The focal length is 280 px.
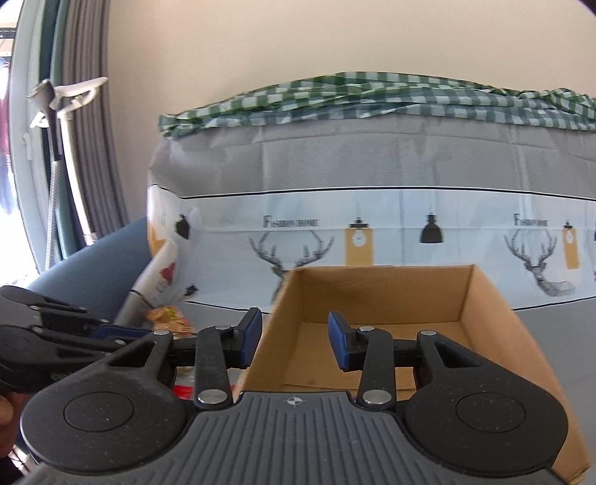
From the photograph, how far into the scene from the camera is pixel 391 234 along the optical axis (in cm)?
58.9

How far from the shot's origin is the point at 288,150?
24.58 inches

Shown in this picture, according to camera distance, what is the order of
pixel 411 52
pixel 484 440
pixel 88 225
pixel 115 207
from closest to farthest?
pixel 484 440 < pixel 411 52 < pixel 88 225 < pixel 115 207

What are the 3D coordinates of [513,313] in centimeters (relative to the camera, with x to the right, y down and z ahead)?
(24.7, 7.1, 23.8)

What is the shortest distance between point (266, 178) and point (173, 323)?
386 millimetres

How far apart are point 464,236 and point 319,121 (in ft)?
1.40

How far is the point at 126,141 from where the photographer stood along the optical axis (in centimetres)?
88.3

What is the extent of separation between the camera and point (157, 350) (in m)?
0.07

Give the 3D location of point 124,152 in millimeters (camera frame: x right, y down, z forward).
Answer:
(-678, -391, 902)

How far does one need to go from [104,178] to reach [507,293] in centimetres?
132.3

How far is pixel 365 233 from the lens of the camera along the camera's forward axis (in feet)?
1.97

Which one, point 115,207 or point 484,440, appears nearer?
point 484,440

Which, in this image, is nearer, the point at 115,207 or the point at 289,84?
the point at 289,84

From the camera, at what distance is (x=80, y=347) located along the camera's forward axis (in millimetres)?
131

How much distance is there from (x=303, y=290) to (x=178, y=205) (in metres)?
0.42

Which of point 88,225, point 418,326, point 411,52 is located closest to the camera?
point 418,326

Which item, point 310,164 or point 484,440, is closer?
point 484,440

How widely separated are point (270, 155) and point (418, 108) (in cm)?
36.9

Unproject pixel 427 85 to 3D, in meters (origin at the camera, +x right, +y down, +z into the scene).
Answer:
(0.328, -0.408, 0.545)

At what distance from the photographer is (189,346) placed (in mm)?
86

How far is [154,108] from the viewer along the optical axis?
2.682ft

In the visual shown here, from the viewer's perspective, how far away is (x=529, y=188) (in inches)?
19.81

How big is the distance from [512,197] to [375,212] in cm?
36.3
